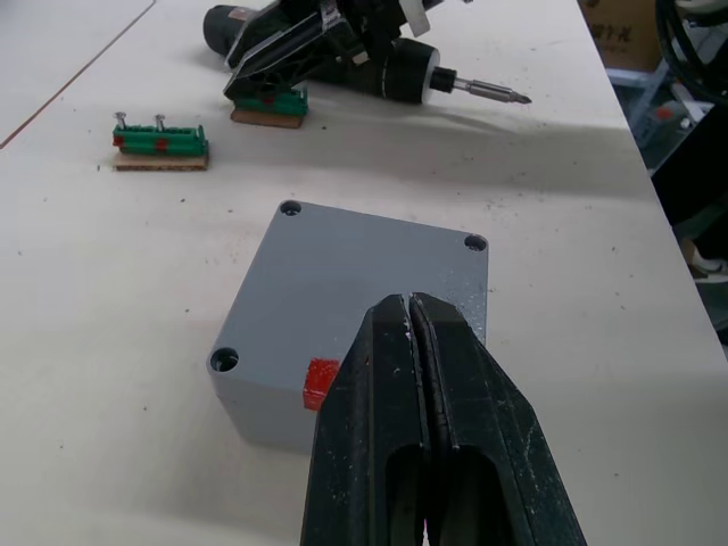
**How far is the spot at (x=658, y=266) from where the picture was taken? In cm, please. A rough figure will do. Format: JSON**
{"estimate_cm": 24}

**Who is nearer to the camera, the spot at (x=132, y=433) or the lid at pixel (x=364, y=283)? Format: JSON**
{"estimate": "lid at pixel (x=364, y=283)"}

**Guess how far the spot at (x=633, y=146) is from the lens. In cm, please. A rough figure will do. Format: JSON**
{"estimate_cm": 30}

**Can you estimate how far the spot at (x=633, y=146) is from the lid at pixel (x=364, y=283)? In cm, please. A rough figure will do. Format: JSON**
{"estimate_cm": 26}

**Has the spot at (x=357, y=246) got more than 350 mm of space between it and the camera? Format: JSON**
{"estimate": false}

